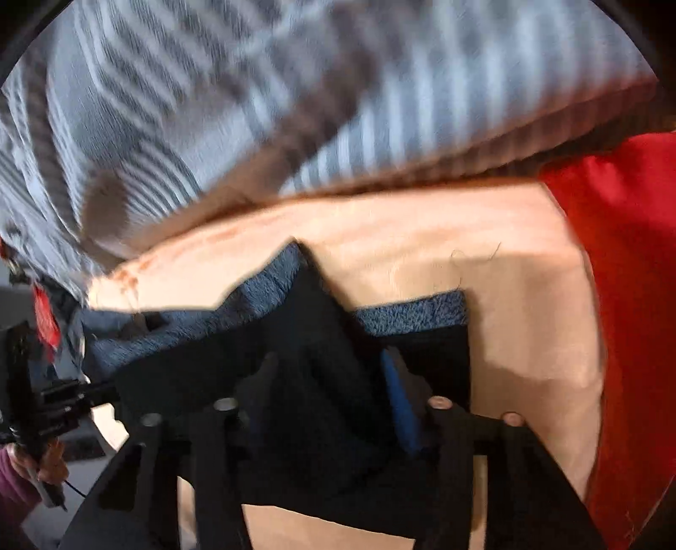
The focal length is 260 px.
- Could you estimate how far the surface at (379, 198) is from the camera? (Unit: cm)
= 16.2
- how far away is the surface at (458, 314) from the camera in this shot
(Unit: cm)
= 12.7
- Of the two, the surface at (352, 193) and the surface at (385, 330), which is closest to the camera?
= surface at (385, 330)
- the camera and the surface at (423, 202) more than 7 cm apart? Answer yes or no.
= Yes.
- For this image, is the surface at (540, 188) less than 30 cm away from the camera? Answer yes or no.
= Yes.
- How much distance separates the camera from the surface at (505, 369)? (Unit: cm)
= 11.6
